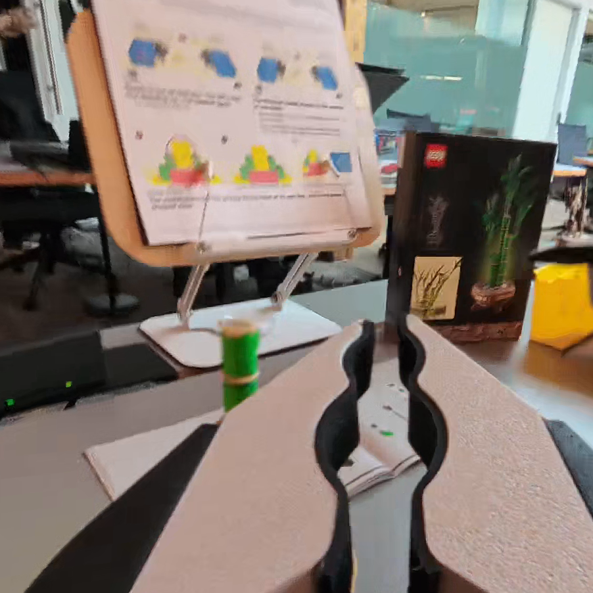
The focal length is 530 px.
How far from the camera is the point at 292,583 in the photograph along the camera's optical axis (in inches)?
2.54

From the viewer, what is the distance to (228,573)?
0.068 m

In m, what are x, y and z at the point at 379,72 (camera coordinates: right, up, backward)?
(0.334, 0.782, -2.017)

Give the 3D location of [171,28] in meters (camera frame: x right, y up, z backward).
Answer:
(-0.108, 0.251, -0.588)

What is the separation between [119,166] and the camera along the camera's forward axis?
55.5 cm

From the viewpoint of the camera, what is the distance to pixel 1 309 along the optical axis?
275.9 cm

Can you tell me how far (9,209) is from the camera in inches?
66.20

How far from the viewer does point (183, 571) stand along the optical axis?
0.228 feet

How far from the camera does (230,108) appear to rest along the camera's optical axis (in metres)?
0.613

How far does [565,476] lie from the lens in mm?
74

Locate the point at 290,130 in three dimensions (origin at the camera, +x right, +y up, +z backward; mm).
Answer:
(4, 181, -648)

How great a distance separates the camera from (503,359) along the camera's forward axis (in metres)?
0.651
